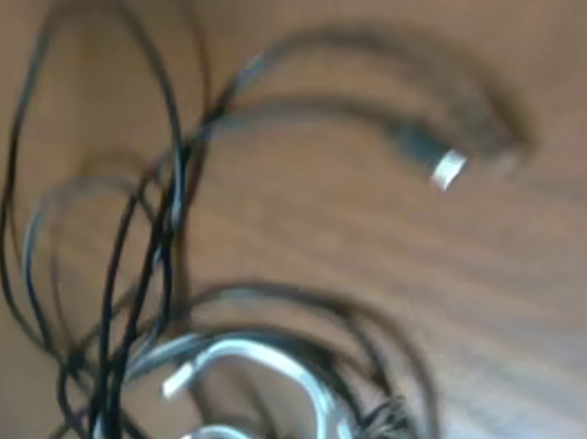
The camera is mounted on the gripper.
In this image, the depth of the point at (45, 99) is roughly 41.2 cm.
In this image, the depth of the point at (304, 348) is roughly 31.1 cm.
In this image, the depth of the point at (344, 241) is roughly 30.4 cm.
